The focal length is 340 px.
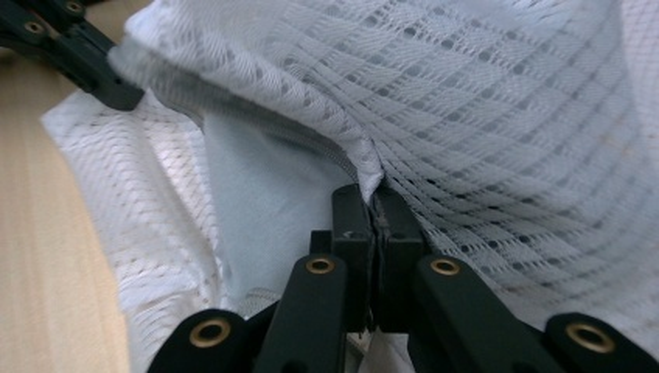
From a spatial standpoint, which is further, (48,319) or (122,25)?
(122,25)

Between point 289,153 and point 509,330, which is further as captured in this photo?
point 289,153

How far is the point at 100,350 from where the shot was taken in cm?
12.8

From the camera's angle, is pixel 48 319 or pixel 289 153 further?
pixel 48 319

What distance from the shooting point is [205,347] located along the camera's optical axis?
0.171 feet

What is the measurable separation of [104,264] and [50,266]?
2.5 cm

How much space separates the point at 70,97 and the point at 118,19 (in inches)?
3.60

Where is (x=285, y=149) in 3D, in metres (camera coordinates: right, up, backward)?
(-0.013, 0.012, -0.105)

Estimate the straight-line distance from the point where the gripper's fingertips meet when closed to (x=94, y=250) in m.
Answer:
0.12

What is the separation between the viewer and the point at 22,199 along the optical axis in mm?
167

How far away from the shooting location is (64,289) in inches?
5.58

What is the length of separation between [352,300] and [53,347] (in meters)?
0.13

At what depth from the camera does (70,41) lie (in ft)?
0.52

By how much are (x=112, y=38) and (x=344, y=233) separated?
252 millimetres

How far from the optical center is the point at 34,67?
0.22m

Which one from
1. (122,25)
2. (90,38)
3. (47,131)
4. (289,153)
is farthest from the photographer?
(122,25)

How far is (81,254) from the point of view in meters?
0.15

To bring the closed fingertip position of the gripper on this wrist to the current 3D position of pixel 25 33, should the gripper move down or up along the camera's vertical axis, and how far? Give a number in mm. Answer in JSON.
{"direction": "up", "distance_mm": 76}

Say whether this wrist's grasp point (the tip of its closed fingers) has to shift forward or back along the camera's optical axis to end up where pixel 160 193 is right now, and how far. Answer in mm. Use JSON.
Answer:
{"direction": "forward", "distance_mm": 47}

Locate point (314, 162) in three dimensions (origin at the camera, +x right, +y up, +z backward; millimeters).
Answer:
(-4, 8, -105)

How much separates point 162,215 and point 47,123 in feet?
0.34

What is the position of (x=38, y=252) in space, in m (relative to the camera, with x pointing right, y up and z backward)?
(-0.131, -0.029, -0.151)

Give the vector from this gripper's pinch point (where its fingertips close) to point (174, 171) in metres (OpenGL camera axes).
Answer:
(-0.085, 0.016, -0.055)

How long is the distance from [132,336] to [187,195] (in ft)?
0.21

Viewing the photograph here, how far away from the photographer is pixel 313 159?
10.5 cm

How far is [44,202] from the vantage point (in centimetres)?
16.6

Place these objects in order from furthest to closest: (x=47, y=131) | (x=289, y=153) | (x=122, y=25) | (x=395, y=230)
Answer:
(x=122, y=25) > (x=47, y=131) > (x=289, y=153) > (x=395, y=230)
